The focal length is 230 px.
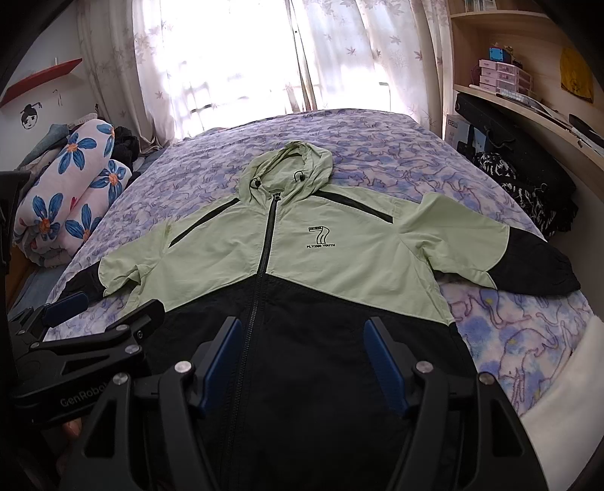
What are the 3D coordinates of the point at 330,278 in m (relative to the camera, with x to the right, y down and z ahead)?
(0.042, 0.026, 0.350)

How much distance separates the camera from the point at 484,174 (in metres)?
0.502

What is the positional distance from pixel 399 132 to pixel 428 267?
2.247 ft

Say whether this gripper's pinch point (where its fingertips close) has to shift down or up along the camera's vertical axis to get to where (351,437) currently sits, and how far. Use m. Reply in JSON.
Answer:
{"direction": "down", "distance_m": 0.140}

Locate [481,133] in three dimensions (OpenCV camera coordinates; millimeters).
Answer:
(887, -631, 763)

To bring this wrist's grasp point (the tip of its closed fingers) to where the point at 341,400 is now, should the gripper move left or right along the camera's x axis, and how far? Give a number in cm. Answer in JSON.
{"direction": "right", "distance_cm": 3.9}

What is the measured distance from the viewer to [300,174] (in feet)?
1.803

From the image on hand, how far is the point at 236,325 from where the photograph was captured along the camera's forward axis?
11.6 centimetres

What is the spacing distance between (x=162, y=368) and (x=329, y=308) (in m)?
0.258

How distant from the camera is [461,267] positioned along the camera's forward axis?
0.297m

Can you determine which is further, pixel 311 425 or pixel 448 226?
pixel 448 226

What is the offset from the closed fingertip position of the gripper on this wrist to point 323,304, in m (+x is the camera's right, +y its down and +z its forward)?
(0.027, 0.024, 0.188)

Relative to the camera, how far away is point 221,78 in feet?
3.385

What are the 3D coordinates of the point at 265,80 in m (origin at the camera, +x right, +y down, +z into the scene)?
(-0.225, -1.074, 1.061)

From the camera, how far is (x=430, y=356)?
22.5 centimetres

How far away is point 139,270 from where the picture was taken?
1.273 feet

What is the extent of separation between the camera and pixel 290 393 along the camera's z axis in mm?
223

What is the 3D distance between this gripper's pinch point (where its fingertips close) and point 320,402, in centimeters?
14.1

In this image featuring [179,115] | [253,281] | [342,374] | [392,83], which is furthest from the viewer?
[179,115]

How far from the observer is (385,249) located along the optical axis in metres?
0.374

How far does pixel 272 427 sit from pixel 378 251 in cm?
30.6

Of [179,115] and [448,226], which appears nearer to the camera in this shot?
[448,226]

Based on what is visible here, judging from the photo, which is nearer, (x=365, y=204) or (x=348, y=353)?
(x=348, y=353)

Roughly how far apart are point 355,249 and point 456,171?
426 mm

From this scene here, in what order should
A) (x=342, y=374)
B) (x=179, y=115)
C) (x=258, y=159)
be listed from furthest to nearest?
(x=179, y=115) → (x=258, y=159) → (x=342, y=374)

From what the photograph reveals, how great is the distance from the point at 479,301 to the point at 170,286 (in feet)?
1.699

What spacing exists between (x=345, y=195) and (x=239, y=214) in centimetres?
24.5
